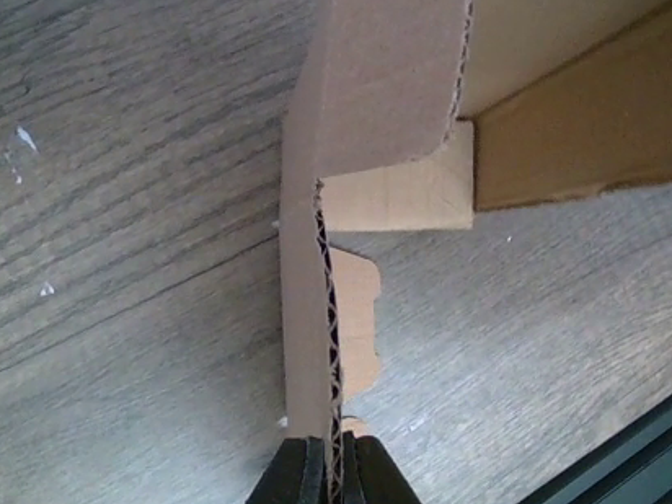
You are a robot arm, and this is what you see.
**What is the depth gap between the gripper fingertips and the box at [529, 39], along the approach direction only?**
16.7 cm

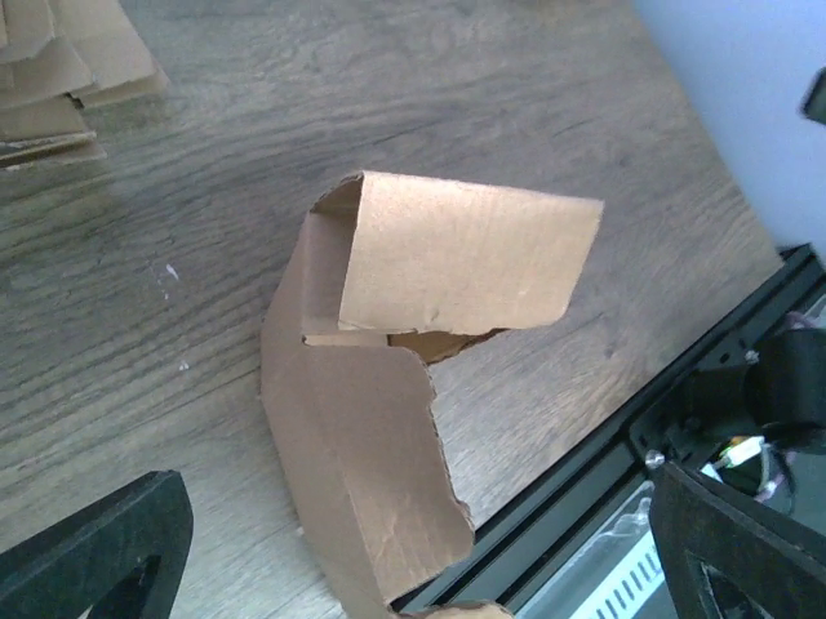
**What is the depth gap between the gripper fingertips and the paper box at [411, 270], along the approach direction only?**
7.4 cm

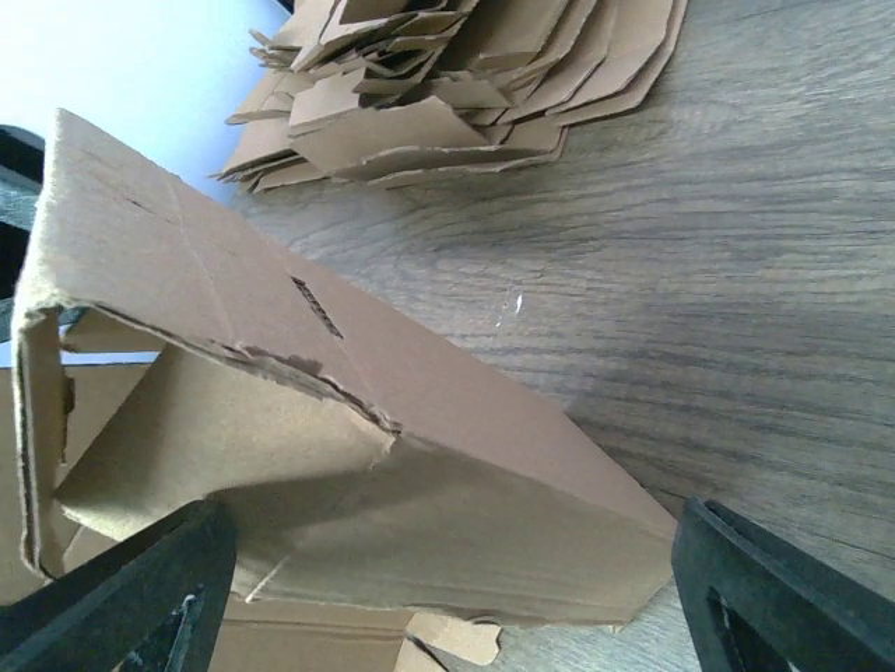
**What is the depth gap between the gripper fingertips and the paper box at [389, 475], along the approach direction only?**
0.7 cm

